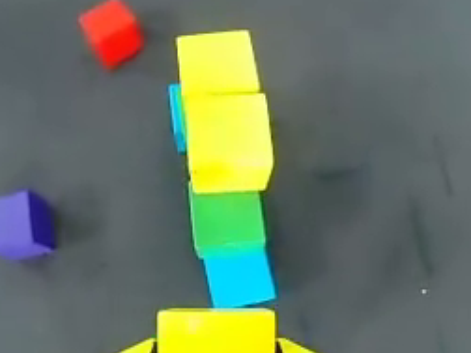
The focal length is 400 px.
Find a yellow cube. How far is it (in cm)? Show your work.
Location: (228, 135)
Endpoints: (226, 96), (231, 191)
Span in the image = sqrt((231 - 226)^2 + (191 - 96)^2) = 95 px
True span ≈ 3.6 cm
Distance from the camera = focal length * true span / span in the image = 400 * 3.6 / 95 = 15.2 cm
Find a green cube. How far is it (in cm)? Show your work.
Location: (225, 219)
Endpoints: (191, 224), (261, 217)
Span in the image = sqrt((261 - 191)^2 + (224 - 217)^2) = 70 px
True span ≈ 2.9 cm
Distance from the camera = focal length * true span / span in the image = 400 * 2.9 / 70 = 16.6 cm
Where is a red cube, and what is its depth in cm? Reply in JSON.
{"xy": [113, 28], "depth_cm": 22.6}
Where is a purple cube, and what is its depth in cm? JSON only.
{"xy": [21, 232], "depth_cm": 18.9}
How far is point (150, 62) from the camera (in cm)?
25.2
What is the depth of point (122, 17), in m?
0.23
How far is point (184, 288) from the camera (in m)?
0.21
